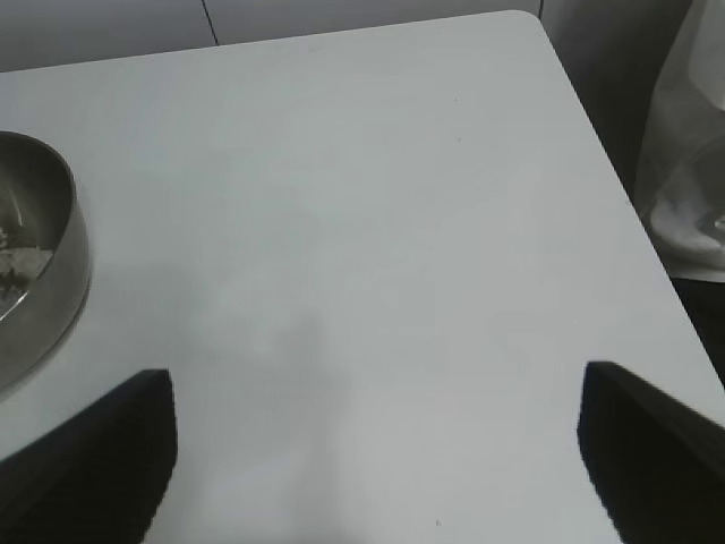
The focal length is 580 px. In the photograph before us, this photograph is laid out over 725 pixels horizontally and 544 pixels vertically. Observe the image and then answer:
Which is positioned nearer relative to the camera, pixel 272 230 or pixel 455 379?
pixel 455 379

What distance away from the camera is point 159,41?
2.182 feet

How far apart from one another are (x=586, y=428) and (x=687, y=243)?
52.2 cm

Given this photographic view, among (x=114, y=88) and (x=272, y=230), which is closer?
(x=272, y=230)

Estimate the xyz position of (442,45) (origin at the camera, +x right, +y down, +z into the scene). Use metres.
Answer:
(0.080, -0.226, 0.618)

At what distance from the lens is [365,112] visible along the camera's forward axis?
1.800 ft

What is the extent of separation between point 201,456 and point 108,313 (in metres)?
0.133

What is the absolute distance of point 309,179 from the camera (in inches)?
19.33

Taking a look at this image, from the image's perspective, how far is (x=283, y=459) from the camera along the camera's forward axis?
0.335 m

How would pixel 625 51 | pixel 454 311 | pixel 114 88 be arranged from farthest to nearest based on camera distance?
1. pixel 625 51
2. pixel 114 88
3. pixel 454 311

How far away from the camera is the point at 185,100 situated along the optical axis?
573mm

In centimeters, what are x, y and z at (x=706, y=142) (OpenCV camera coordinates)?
(30.7, -10.6, 53.1)

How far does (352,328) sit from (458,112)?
0.255 m

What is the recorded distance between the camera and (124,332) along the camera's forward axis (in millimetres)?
396

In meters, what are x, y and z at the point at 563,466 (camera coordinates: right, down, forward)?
(0.110, 0.116, 0.328)

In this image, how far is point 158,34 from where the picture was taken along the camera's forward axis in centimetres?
65.9

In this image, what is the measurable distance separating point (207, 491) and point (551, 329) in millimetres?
234

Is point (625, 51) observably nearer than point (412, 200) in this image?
No

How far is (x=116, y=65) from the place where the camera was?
618 millimetres

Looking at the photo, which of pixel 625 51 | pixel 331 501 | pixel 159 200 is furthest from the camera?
pixel 625 51

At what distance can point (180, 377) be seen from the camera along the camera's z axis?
37.2 cm

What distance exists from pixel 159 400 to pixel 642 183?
24.18 inches

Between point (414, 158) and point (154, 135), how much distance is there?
24.0 centimetres
